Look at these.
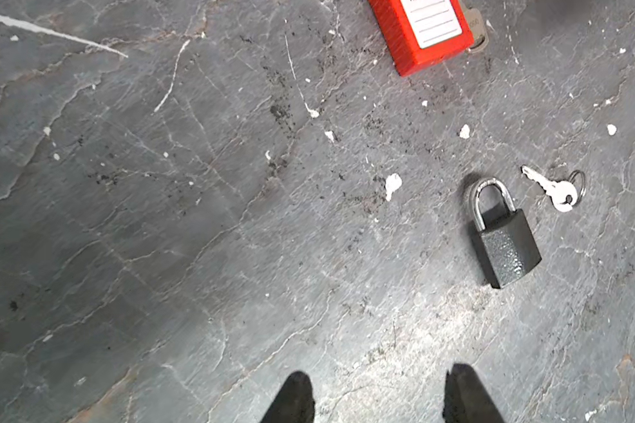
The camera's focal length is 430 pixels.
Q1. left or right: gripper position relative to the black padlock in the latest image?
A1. Left

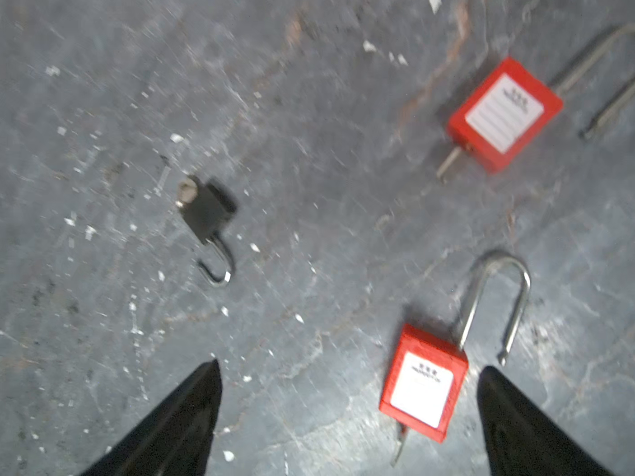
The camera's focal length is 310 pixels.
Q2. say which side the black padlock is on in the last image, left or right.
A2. Left

